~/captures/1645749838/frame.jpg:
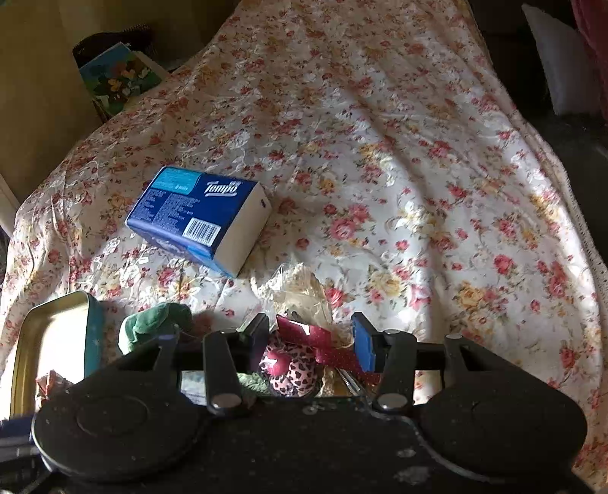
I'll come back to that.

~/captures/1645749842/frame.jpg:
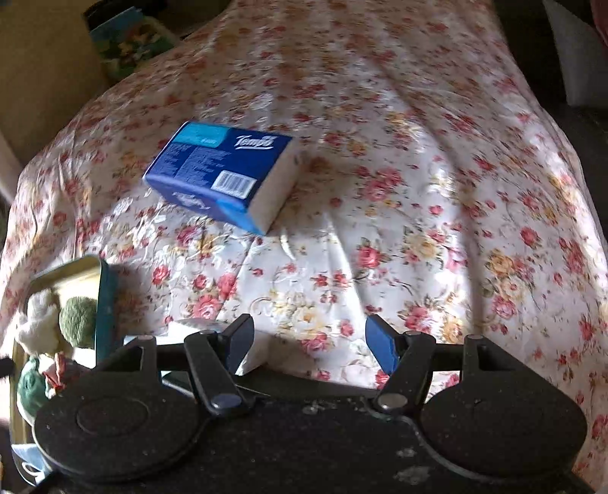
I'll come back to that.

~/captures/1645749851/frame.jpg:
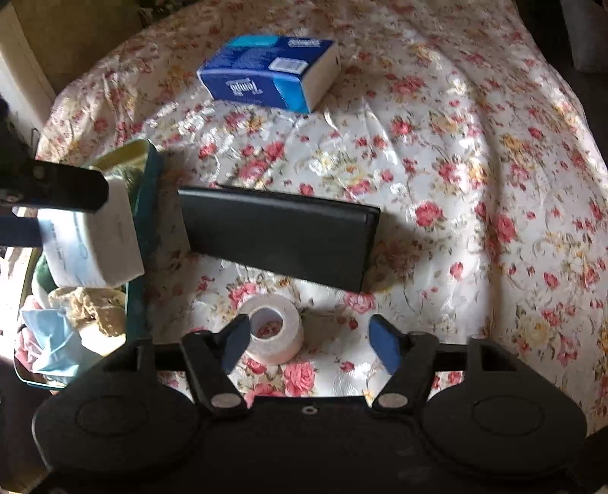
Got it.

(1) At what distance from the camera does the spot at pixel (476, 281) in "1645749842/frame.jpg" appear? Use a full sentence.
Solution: The camera is separated from the spot at pixel (476, 281) in "1645749842/frame.jpg" by 21.5 cm.
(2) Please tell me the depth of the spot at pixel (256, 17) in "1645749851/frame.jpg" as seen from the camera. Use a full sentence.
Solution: The distance from the camera to the spot at pixel (256, 17) in "1645749851/frame.jpg" is 44.6 cm.
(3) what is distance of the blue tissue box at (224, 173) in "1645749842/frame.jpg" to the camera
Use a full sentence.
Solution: Measured from the camera, the blue tissue box at (224, 173) in "1645749842/frame.jpg" is 25.0 cm away.
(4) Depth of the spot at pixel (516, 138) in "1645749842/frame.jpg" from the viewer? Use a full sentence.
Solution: In camera coordinates, the spot at pixel (516, 138) in "1645749842/frame.jpg" has a depth of 33.0 cm.
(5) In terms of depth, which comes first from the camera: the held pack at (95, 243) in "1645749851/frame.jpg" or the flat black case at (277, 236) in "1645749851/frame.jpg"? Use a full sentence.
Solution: When the held pack at (95, 243) in "1645749851/frame.jpg" and the flat black case at (277, 236) in "1645749851/frame.jpg" are compared by distance to the camera, the closer is the held pack.
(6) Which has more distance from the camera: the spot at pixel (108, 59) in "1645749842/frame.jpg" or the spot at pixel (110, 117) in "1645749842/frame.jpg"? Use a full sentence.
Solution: Out of the spot at pixel (110, 117) in "1645749842/frame.jpg" and the spot at pixel (108, 59) in "1645749842/frame.jpg", the one further from the camera is the spot at pixel (108, 59) in "1645749842/frame.jpg".
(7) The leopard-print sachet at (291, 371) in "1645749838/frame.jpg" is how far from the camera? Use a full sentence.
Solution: Relative to the camera, the leopard-print sachet at (291, 371) in "1645749838/frame.jpg" sits at a depth of 12.4 cm.
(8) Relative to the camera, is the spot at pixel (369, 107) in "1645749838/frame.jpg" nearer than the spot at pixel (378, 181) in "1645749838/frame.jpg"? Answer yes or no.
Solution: No.
